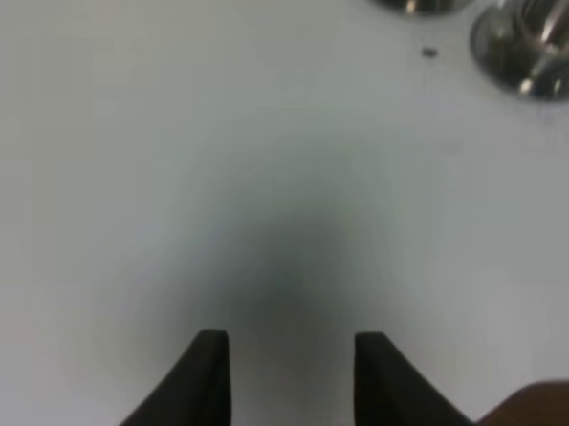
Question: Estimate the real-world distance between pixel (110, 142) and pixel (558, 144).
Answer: 309 millimeters

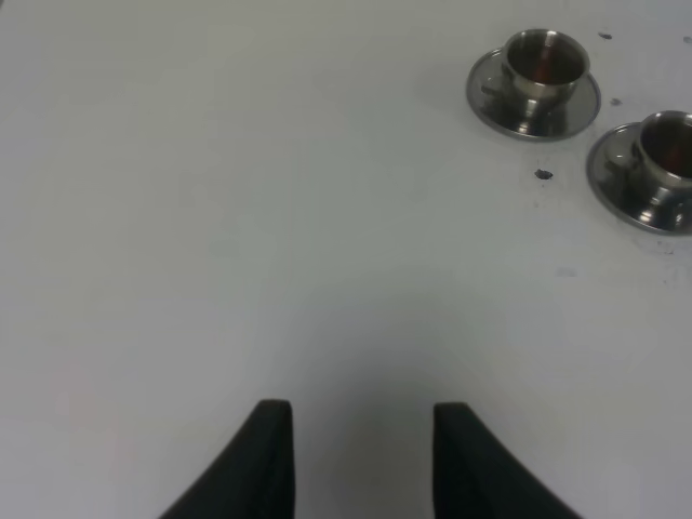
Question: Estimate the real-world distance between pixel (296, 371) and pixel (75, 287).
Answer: 147 millimeters

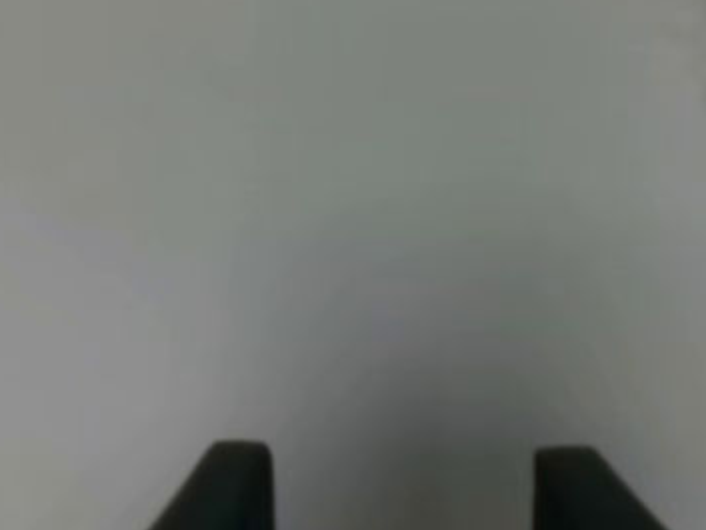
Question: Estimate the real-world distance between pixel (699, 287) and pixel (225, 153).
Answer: 169 millimeters

